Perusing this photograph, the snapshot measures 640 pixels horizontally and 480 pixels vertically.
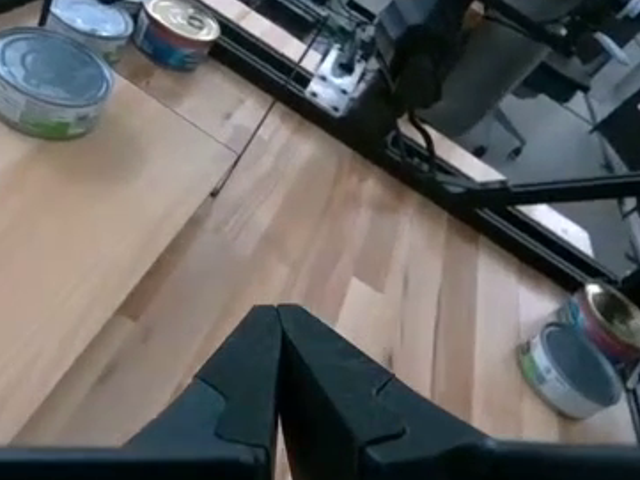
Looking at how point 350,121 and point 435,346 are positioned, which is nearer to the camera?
point 435,346

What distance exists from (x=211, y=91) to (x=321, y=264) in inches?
9.29

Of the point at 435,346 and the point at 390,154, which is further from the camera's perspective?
the point at 390,154

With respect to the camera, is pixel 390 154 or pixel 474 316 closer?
pixel 474 316

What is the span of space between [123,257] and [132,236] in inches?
0.78

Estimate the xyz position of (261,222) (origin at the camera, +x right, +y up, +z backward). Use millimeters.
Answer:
(-53, 16, -506)

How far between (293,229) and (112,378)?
0.776ft

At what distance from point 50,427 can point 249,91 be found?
1.484ft

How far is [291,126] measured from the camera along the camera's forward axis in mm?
644

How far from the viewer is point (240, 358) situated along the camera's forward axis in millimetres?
79

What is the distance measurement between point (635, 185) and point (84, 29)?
1.868ft

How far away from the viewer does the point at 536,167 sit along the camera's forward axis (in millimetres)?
3349

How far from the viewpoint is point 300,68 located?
71.6 centimetres

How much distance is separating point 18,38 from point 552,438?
20.82 inches

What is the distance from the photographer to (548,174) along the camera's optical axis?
3365 mm

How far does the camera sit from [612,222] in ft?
11.85

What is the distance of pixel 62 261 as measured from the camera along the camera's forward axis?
1.025ft

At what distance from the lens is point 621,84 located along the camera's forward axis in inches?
179.67

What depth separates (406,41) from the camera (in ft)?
1.94

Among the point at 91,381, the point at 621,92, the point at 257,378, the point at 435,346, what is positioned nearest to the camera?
the point at 257,378

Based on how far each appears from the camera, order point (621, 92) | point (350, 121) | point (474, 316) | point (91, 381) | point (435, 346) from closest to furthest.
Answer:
point (91, 381)
point (435, 346)
point (474, 316)
point (350, 121)
point (621, 92)

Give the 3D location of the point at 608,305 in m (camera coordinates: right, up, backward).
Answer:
(0.299, -0.069, -0.657)

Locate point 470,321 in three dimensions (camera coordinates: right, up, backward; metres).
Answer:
(0.140, -0.078, -0.577)
